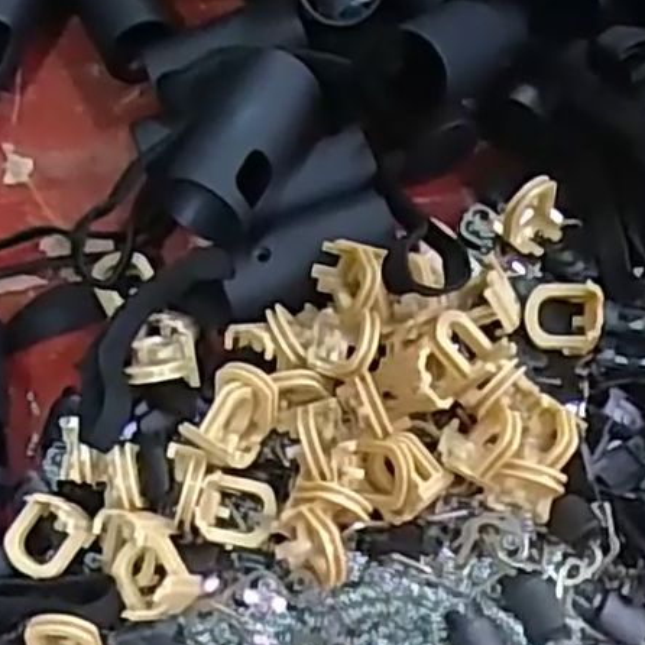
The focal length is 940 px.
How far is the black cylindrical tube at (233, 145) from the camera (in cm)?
30.9
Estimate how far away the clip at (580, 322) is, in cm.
30.5
